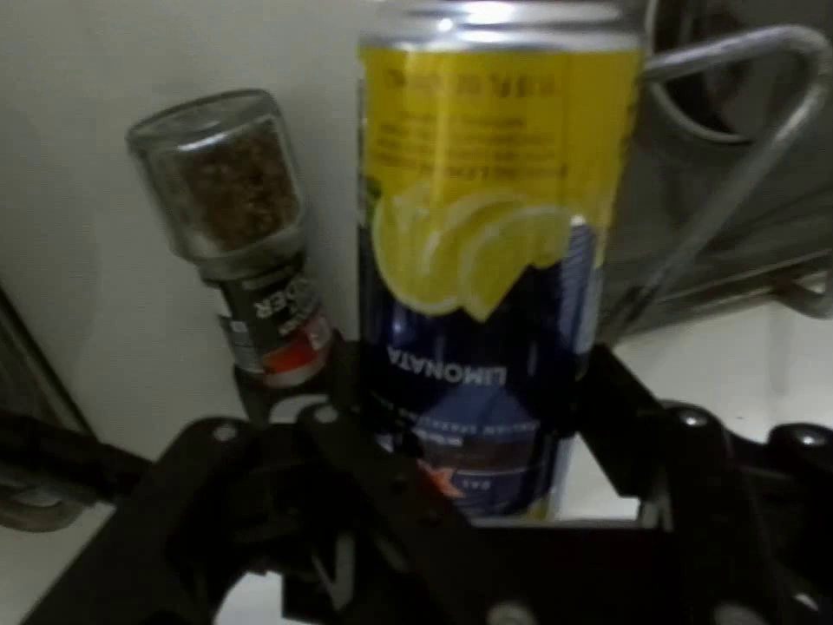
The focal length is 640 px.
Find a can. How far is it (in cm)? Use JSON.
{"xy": [498, 81], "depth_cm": 10.9}
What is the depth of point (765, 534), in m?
0.087
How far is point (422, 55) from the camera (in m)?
0.112
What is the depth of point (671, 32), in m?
0.201
